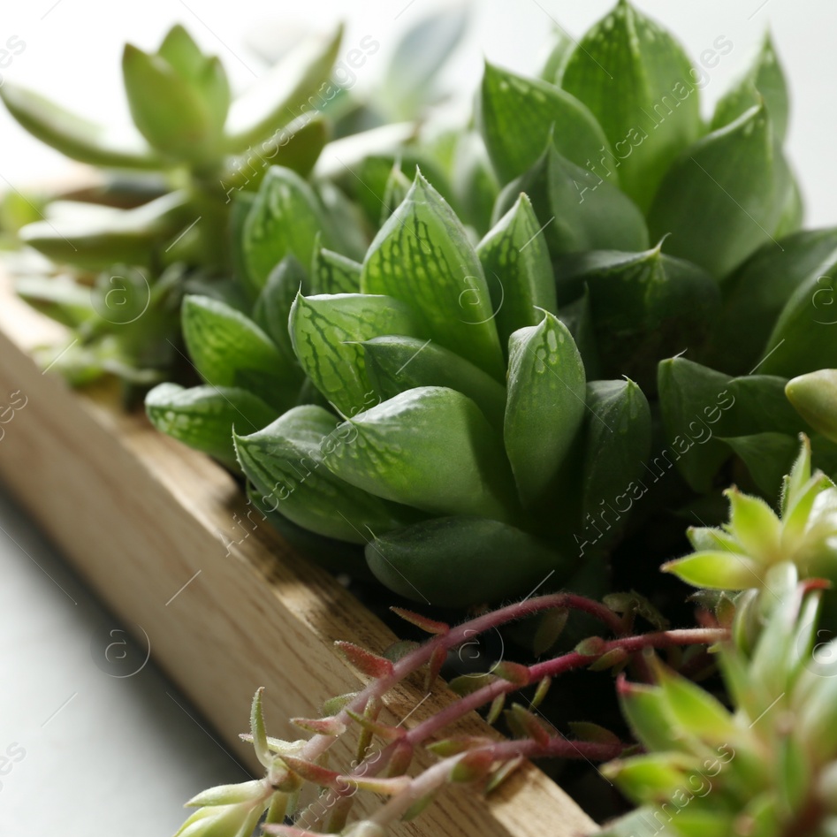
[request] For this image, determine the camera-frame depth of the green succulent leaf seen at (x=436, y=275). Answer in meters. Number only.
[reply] 0.277
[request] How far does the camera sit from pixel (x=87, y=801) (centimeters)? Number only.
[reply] 33.4
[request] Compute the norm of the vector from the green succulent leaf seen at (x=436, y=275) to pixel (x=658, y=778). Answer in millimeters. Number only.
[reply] 86
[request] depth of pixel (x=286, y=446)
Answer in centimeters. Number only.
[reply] 27.8
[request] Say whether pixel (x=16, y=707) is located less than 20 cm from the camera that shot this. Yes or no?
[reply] no
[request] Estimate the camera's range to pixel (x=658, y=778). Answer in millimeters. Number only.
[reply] 226
